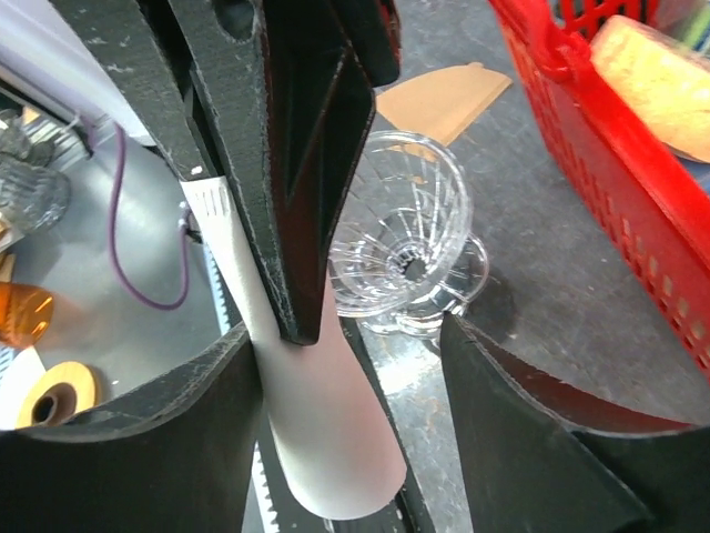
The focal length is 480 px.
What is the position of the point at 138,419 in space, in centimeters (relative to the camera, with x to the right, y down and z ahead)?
(-3.3, 2.3, 7.2)

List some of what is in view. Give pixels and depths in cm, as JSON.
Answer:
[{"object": "dripper", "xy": [408, 238], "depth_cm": 30.5}, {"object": "filter", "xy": [325, 426], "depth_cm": 13.6}]

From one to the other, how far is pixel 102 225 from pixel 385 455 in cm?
66.5

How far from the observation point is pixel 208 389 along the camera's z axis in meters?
0.088

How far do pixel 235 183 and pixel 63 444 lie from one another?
0.071m

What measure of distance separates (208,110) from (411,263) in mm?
222

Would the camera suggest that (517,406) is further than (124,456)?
Yes

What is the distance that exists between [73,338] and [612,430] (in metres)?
0.704

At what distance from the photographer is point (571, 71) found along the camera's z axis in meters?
0.191

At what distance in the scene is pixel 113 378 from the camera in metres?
0.575

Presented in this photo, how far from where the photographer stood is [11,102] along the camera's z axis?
792 millimetres

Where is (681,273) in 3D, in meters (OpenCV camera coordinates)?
(0.158, 0.003, 0.227)

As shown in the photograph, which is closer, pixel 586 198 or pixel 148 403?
pixel 148 403

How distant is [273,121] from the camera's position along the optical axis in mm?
106

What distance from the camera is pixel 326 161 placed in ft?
0.464

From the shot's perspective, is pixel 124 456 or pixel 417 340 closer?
pixel 124 456

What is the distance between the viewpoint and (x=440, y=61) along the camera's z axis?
533 millimetres

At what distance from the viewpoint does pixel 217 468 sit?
93 millimetres
